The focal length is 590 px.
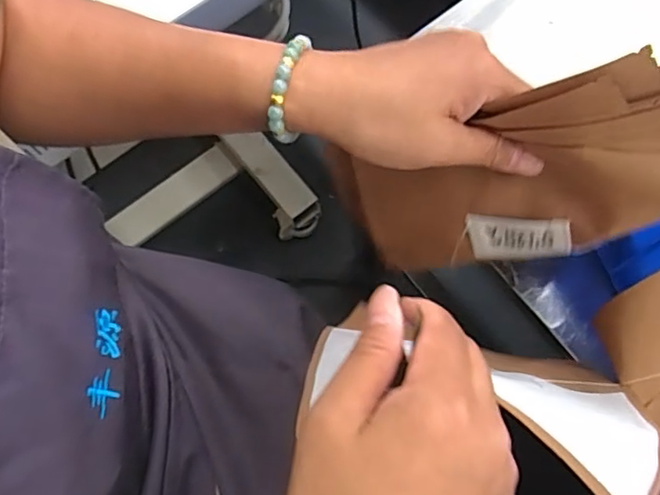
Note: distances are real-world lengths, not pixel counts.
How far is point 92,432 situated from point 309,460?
0.077 m

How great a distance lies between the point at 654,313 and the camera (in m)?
0.345

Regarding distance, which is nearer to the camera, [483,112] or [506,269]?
[483,112]

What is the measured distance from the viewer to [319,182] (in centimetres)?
116.4

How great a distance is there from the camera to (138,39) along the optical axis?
318 millimetres

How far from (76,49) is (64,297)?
17.4 centimetres

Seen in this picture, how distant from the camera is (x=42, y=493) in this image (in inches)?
7.91

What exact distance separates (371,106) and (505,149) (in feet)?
0.251

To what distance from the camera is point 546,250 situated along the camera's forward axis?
357 mm

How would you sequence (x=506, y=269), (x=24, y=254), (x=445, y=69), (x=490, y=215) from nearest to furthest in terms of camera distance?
(x=24, y=254) → (x=445, y=69) → (x=490, y=215) → (x=506, y=269)

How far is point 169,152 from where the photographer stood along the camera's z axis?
1166 millimetres

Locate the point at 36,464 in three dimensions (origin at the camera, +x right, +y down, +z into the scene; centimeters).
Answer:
(-9.5, 7.0, 19.7)

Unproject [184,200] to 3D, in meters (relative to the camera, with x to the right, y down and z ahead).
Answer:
(-0.277, -0.091, 1.146)

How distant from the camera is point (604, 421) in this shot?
11.00 inches

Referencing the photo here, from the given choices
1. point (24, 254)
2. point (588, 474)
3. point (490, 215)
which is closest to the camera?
point (24, 254)

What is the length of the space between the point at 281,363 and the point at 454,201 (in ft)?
0.506

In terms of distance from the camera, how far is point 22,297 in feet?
0.622

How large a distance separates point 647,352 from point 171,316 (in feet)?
0.972

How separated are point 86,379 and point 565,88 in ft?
0.758

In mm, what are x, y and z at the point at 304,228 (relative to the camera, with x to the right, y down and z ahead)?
(-47, -37, 1133)

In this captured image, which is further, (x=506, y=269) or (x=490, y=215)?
(x=506, y=269)

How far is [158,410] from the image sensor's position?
33.3cm
